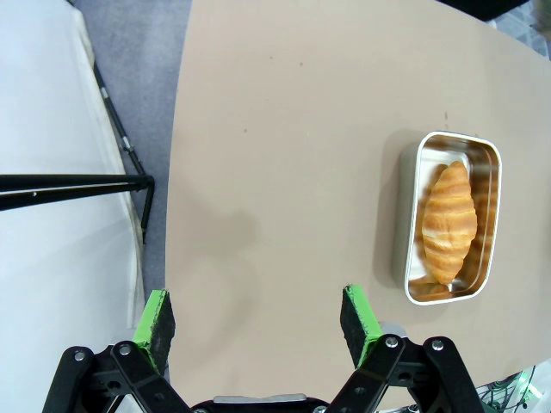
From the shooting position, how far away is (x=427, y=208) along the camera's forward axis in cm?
33.6

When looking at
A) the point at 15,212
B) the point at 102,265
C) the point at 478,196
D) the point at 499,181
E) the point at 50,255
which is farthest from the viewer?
the point at 102,265

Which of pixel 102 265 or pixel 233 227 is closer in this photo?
pixel 233 227

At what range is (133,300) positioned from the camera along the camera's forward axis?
40.56 inches

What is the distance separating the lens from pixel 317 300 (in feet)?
1.15

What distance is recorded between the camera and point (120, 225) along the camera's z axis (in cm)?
103.0

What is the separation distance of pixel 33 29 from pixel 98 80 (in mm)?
404

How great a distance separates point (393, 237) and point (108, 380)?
33.3cm

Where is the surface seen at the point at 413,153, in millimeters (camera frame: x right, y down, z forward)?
(150, -62, 313)

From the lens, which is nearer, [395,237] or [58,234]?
[395,237]

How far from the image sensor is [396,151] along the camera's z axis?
0.34 metres

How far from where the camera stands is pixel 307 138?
1.072 feet

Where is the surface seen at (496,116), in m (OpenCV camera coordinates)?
(0.309, -0.132, 0.346)

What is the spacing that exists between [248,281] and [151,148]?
0.96 metres

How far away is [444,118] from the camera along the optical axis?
0.34 meters

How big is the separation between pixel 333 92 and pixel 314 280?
8.31 inches

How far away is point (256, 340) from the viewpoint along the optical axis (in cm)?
34.9

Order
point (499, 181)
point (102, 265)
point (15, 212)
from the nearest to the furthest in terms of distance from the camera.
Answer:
point (499, 181) < point (15, 212) < point (102, 265)

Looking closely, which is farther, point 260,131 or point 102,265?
point 102,265

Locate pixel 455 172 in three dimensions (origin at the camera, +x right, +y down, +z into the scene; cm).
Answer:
(20.8, -4.5, 32.1)

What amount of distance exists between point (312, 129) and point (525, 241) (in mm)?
380

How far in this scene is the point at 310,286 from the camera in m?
0.35

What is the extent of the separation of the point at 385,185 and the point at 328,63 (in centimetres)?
15.3
